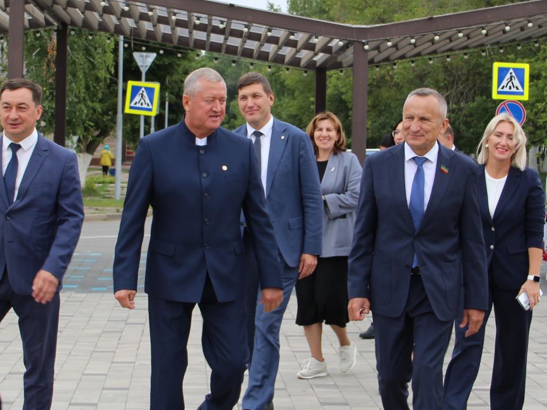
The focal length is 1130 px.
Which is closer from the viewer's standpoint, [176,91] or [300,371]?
[300,371]

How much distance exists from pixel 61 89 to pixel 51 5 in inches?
79.2

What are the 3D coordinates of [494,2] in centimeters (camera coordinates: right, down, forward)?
(744, -684, 3809)

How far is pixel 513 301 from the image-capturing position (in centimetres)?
648

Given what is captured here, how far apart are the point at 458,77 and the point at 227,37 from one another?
27.5 metres

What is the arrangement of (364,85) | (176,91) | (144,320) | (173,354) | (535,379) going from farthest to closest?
(176,91), (364,85), (144,320), (535,379), (173,354)

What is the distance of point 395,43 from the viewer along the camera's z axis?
14.3 meters

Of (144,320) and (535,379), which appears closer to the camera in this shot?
(535,379)

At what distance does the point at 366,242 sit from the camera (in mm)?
5510

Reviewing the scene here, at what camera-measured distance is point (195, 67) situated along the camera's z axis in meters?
47.1

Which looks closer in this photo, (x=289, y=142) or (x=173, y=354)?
(x=173, y=354)

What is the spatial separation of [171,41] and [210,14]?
12.7 feet

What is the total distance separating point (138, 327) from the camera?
10388 millimetres

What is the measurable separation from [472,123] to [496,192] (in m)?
36.3

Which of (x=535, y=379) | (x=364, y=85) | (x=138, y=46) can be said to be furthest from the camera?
(x=138, y=46)

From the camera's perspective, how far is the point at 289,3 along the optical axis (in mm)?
73634

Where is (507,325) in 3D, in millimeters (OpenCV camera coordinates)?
(1348, 692, 6541)

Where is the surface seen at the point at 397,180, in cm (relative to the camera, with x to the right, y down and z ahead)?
(59, -12, 538)

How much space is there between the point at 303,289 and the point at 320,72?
9.03 meters

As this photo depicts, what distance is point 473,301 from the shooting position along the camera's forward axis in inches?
214

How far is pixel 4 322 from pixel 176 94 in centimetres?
3732

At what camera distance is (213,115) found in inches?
203

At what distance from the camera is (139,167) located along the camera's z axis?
514 centimetres
